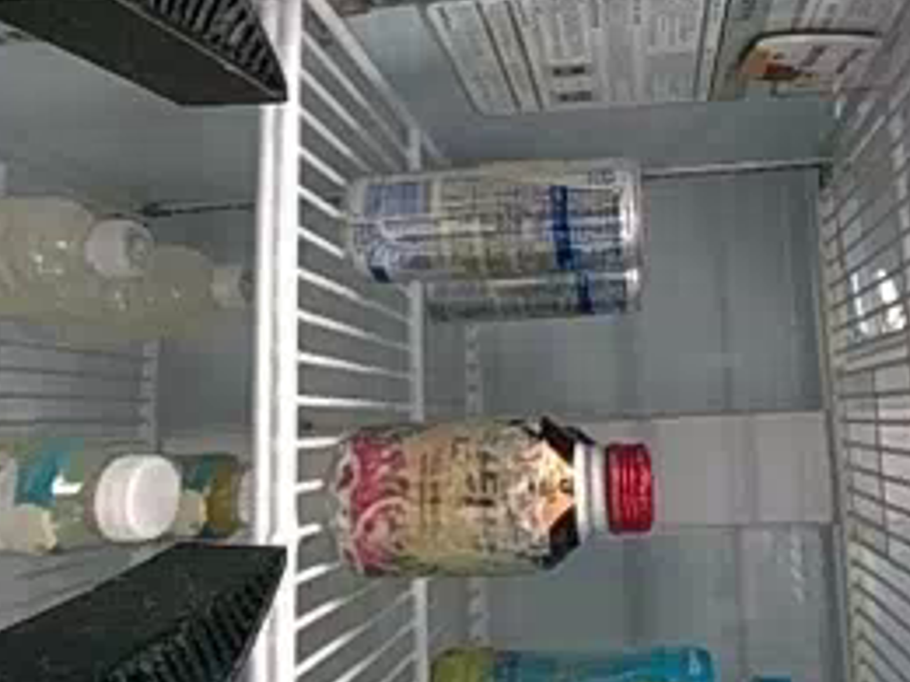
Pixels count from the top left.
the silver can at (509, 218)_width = 50 millimeters
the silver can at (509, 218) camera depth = 335 millimeters
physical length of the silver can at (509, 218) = 130 millimeters
